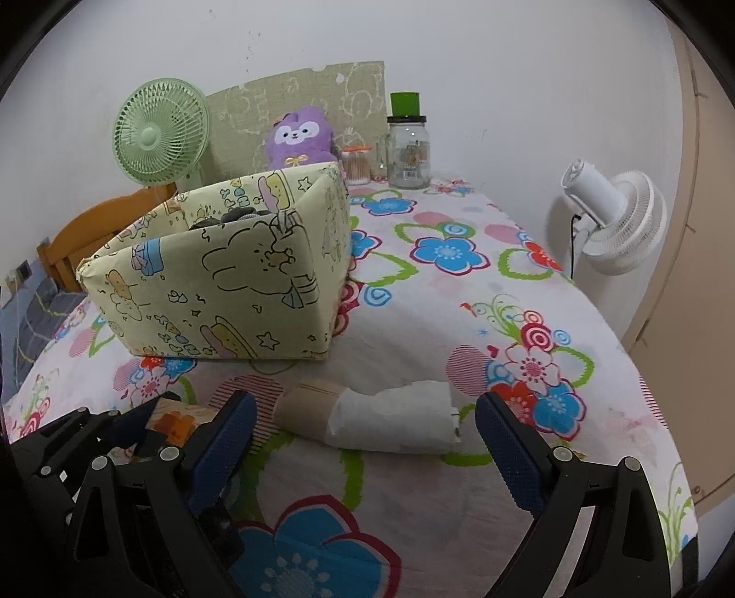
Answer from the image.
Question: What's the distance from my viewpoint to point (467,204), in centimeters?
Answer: 40.4 centimeters

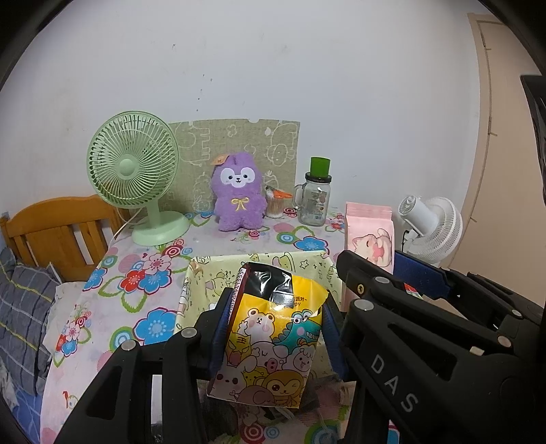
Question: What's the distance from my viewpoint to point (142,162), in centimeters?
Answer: 33.5 centimeters

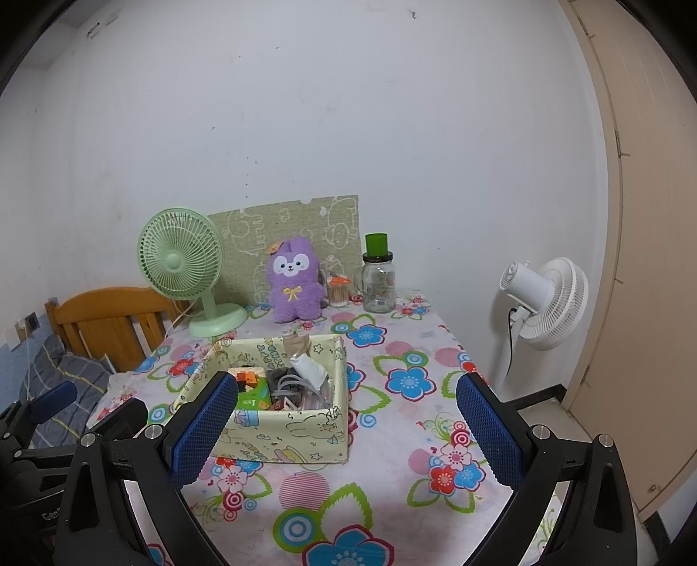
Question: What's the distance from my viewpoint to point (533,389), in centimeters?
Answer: 104.9 centimeters

